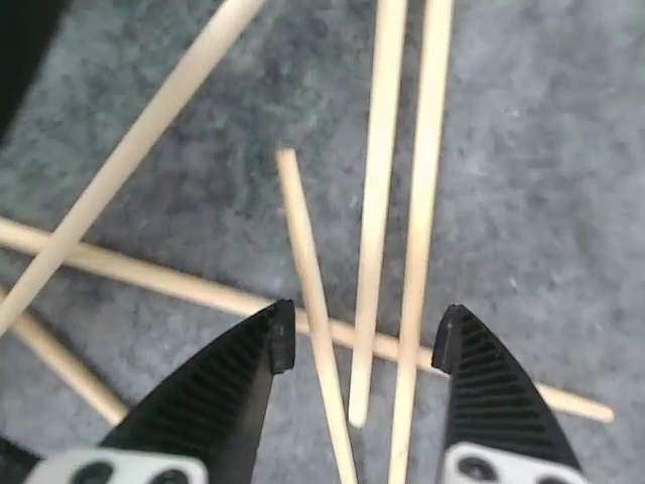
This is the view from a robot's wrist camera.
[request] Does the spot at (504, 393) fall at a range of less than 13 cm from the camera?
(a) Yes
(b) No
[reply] (a)
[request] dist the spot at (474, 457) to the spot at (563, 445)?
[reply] 17 mm
